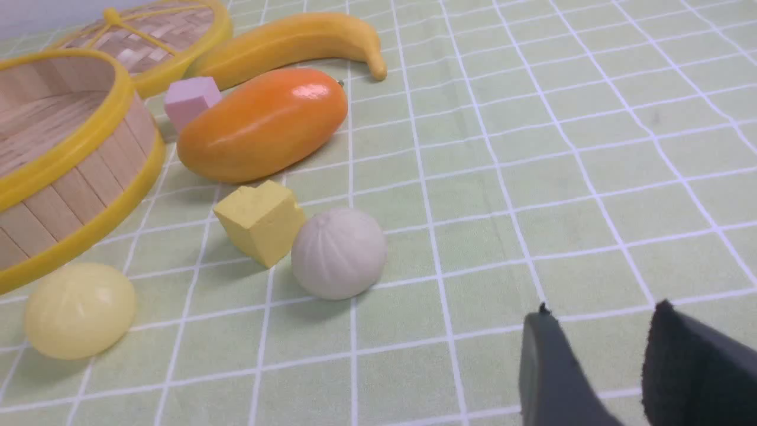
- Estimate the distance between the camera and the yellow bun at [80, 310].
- 27.6 centimetres
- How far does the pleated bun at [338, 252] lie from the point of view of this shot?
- 26.9 centimetres
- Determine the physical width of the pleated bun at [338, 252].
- 5.0 centimetres
